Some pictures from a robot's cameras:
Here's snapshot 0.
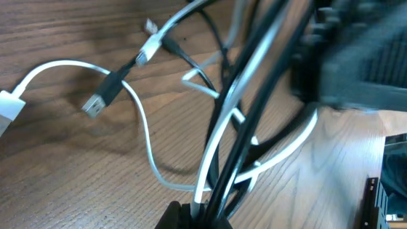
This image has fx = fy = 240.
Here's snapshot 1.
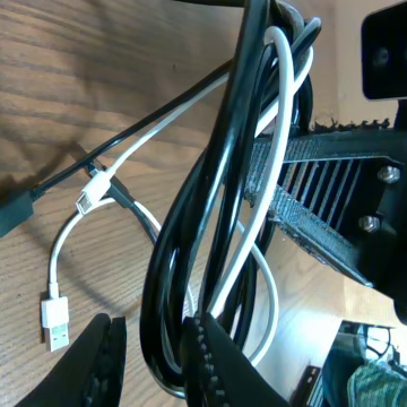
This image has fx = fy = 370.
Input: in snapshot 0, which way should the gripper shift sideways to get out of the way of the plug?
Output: right
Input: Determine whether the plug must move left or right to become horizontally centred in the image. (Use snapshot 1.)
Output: right
